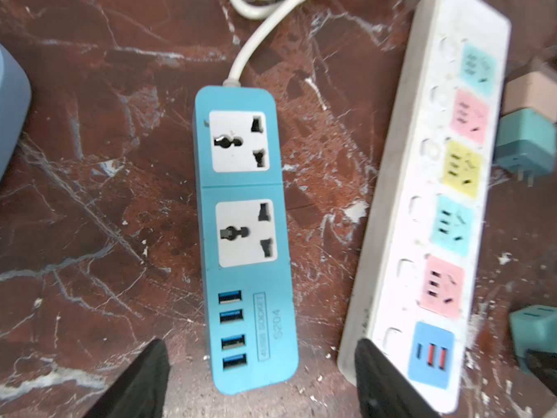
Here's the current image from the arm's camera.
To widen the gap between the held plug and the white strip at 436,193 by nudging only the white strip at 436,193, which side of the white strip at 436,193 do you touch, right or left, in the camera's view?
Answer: right
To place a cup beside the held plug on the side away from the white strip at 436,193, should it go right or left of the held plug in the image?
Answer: right
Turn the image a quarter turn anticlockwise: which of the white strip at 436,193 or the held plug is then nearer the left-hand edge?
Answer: the white strip
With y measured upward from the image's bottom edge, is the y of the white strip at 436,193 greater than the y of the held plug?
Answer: yes
